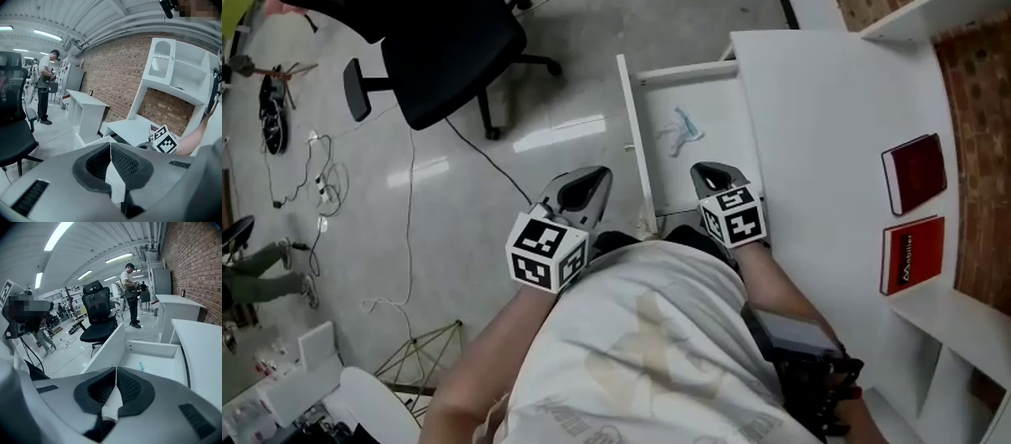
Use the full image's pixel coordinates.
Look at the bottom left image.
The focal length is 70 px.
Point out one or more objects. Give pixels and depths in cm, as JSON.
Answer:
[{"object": "drawer", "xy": [150, 351], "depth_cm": 32.0}, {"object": "person", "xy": [129, 293], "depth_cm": 134.5}]

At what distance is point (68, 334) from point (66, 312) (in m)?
2.600

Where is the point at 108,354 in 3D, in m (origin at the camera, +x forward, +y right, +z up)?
(0.241, -0.011, -0.082)

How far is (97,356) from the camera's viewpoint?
195 mm

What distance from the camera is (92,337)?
88.5cm

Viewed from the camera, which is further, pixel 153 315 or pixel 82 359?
pixel 153 315

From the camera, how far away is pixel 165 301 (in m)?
0.571

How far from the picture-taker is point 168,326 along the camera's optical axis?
2.242ft

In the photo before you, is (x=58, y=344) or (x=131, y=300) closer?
(x=131, y=300)

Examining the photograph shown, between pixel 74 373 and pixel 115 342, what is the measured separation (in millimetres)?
1213

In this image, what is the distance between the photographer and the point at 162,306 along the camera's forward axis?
0.828 metres

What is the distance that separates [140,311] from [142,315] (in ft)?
1.959

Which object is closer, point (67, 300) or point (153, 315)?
point (153, 315)

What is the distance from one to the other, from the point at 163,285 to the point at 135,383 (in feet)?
8.085

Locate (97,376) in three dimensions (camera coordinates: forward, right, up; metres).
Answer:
(0.067, -0.017, -0.051)

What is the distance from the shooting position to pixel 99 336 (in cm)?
86.9

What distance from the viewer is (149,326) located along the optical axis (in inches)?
60.48

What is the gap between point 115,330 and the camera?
0.289m
